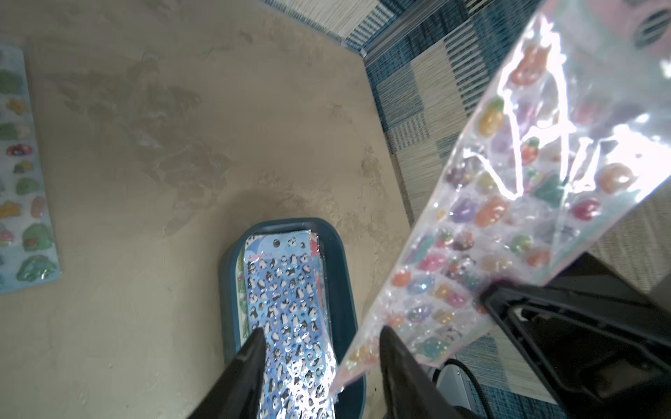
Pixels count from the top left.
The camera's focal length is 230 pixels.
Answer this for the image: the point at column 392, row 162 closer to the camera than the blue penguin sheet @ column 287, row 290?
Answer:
no
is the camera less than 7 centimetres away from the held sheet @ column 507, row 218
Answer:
no
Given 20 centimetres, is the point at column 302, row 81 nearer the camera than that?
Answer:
no
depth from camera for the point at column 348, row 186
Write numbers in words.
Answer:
forty-seven centimetres
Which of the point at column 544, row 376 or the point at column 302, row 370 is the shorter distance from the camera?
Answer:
the point at column 544, row 376
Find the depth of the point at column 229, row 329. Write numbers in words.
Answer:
twenty-four centimetres
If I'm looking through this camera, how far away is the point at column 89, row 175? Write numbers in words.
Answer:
twenty-one centimetres
